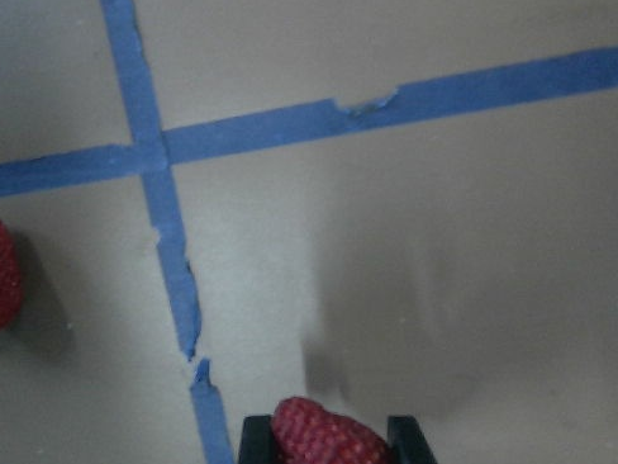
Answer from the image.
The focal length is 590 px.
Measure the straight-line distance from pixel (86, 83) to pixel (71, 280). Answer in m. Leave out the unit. 0.060
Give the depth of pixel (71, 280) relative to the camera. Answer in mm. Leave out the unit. 180
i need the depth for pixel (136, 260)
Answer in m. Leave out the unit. 0.174
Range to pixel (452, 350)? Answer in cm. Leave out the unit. 16.2
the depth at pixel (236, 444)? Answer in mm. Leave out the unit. 180
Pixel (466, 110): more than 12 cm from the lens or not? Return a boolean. true
